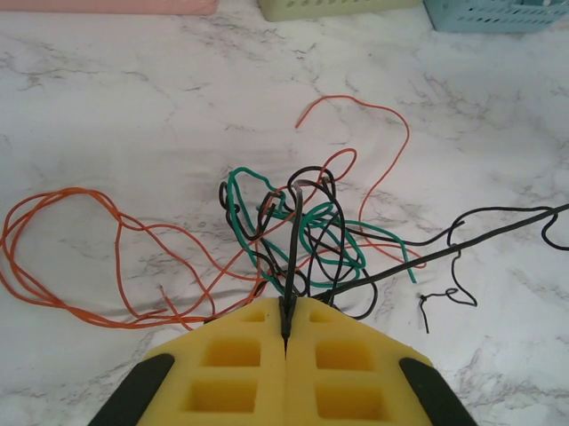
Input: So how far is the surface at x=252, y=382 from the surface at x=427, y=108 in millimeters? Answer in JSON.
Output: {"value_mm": 357}
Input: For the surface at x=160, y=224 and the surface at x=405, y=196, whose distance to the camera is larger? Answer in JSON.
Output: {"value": "surface at x=405, y=196"}
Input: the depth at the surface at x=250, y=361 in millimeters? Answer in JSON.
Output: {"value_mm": 72}
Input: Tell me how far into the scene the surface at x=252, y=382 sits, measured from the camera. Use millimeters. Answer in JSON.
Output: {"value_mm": 58}
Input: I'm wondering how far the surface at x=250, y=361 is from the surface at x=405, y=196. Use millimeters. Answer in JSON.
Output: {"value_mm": 273}
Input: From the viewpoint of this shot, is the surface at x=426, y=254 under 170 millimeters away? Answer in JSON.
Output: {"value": false}
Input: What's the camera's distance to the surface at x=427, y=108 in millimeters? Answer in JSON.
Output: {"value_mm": 352}
